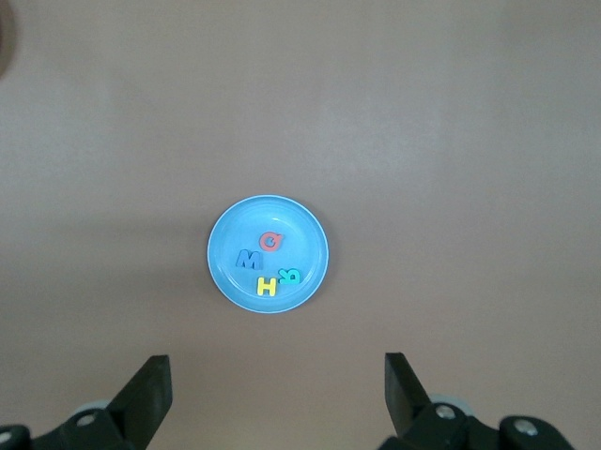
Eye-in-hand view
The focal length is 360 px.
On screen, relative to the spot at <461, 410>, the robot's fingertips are higher.
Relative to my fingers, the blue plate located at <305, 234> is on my right.
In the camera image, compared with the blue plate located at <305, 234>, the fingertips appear lower.
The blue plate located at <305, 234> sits 60.4 cm from the camera.
